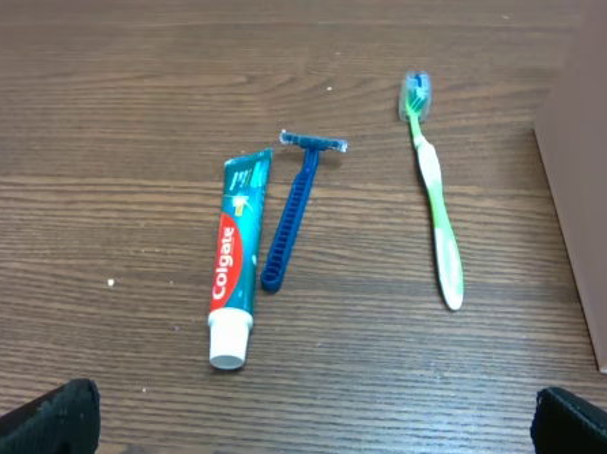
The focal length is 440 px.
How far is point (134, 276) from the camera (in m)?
0.240
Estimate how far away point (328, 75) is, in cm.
35.4
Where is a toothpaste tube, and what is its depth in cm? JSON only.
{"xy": [247, 169], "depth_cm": 26.8}
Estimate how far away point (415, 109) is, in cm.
31.1
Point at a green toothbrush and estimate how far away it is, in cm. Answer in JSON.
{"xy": [417, 94], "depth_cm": 30.6}
